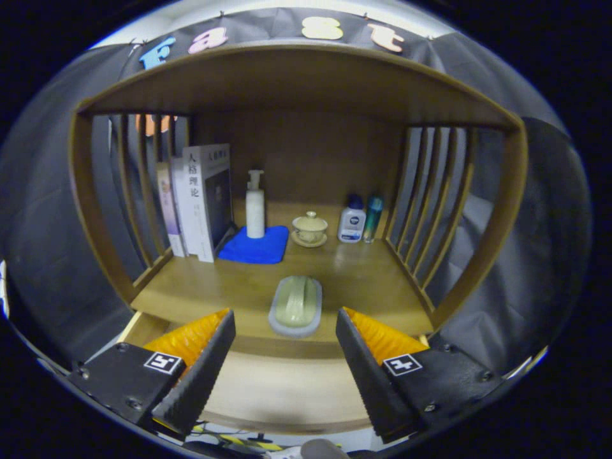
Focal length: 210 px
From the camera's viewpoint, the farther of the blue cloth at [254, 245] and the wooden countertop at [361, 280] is the blue cloth.
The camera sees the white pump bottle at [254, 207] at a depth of 47cm.
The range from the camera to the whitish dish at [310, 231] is 47cm.
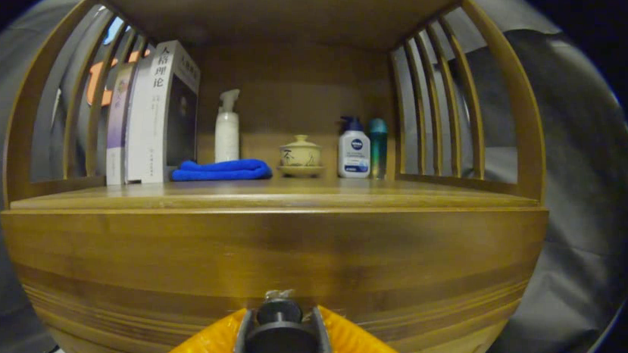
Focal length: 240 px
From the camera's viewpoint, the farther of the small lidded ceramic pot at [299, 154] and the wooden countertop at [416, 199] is the small lidded ceramic pot.
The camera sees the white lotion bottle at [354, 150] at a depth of 47cm.
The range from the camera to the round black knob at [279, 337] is 9cm.
